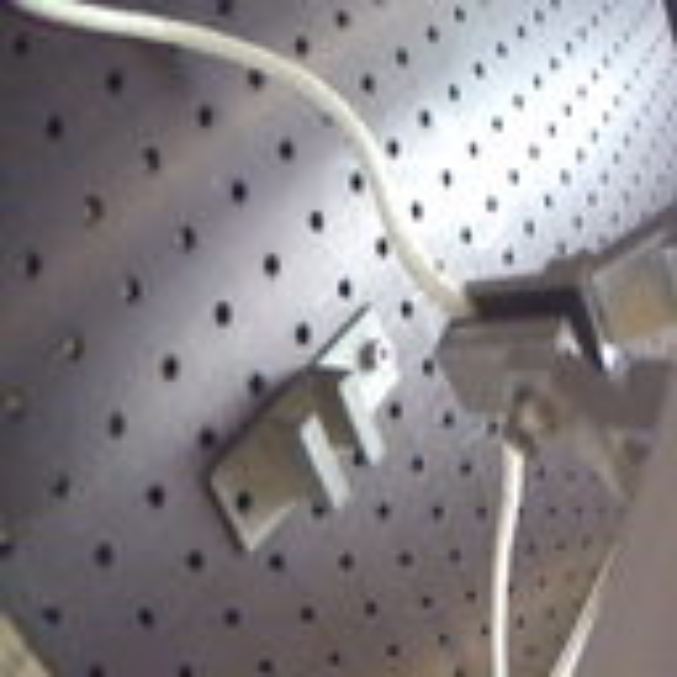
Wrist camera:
Compared with the surface at [457, 124], is the fixture seen at [304, 441] closer to the camera? Yep
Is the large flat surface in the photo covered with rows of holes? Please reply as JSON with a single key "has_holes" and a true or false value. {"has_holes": true}
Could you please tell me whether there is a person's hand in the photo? No, there is no hand in view.
What's the camera depth reading for the surface at [224, 394] (m)? 0.202 m
Estimate the true distance between the surface at [457, 124] and the fixture seen at [304, 441]. [m] 0.153 m
Depth reading at the surface at [520, 557] (m)? 0.314 m
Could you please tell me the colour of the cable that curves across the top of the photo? White or off-white
